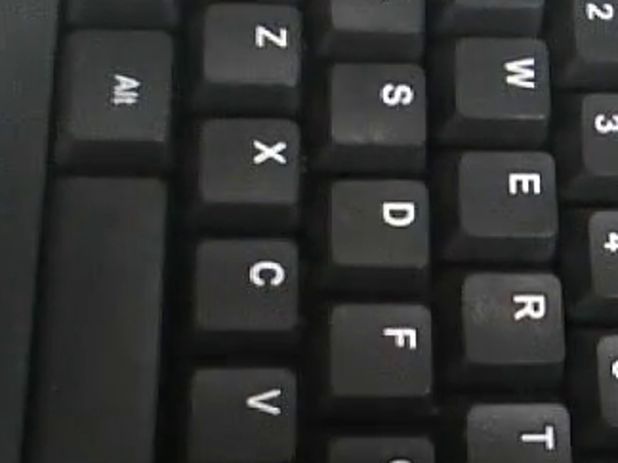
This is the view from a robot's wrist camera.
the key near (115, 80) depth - 142 mm
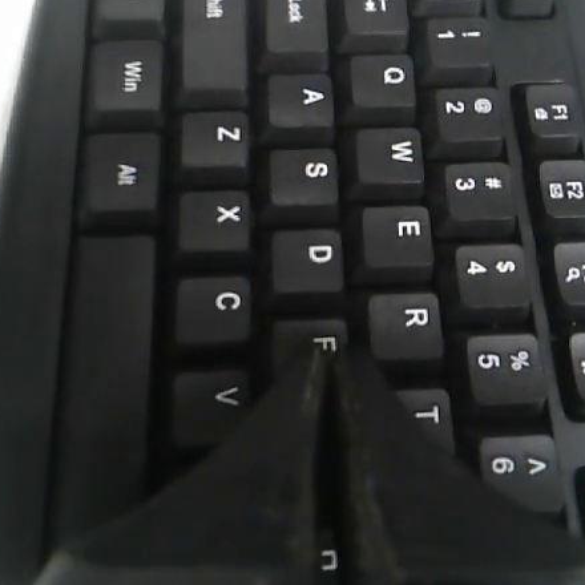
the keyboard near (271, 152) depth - 143 mm
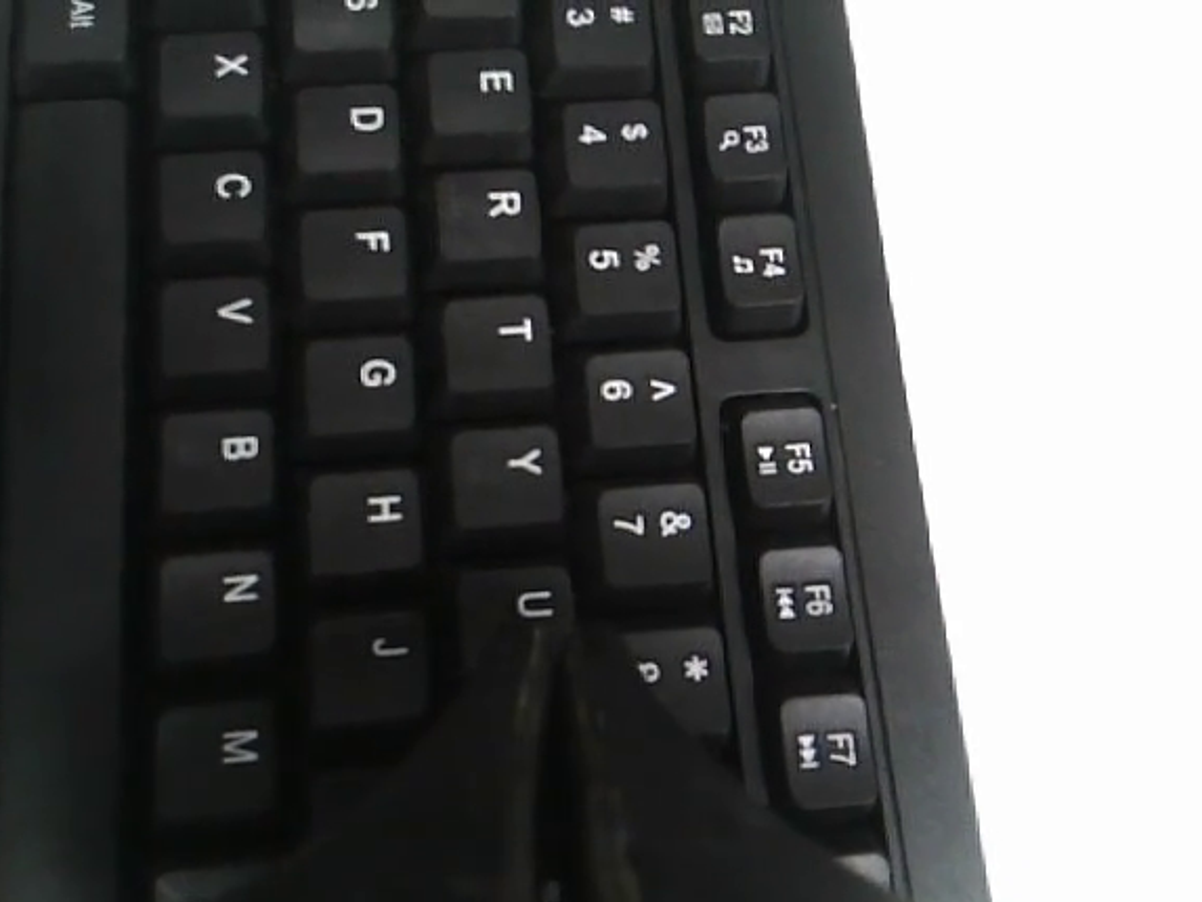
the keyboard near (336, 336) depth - 144 mm
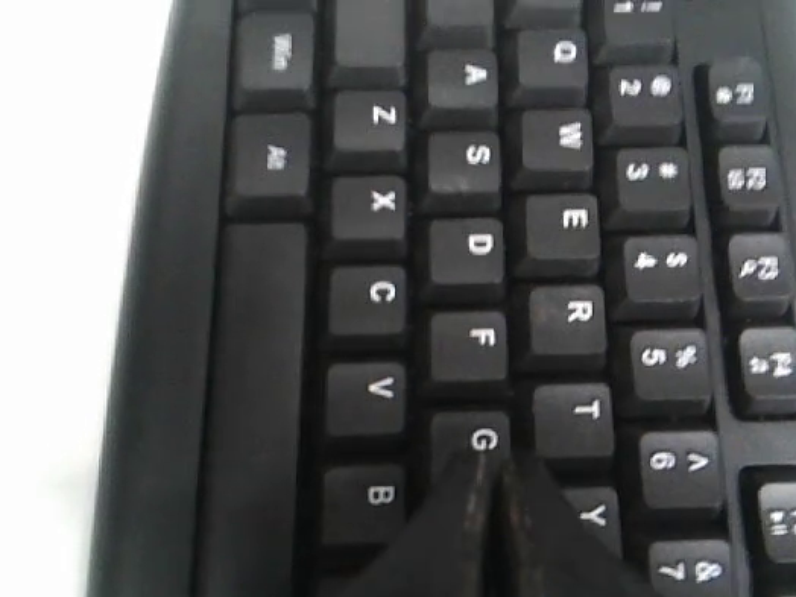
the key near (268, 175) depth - 150 mm
